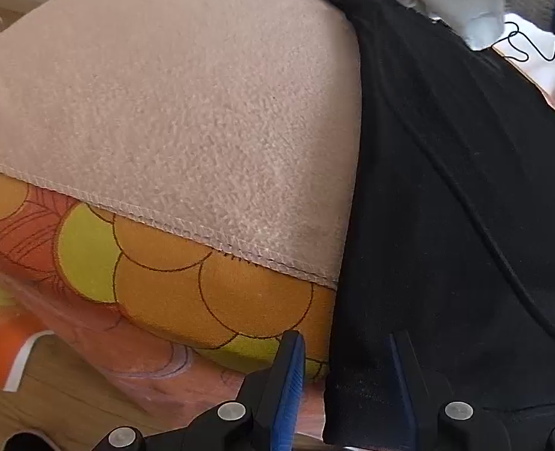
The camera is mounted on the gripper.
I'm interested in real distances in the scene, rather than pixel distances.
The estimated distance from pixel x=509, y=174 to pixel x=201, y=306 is 9.6 in.
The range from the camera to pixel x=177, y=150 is 6.2 in.
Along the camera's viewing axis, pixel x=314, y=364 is 4.9 in out.
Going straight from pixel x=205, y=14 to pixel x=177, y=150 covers 5.4 in.
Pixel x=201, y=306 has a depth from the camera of 4.9 in.
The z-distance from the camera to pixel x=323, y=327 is 5.2 in.
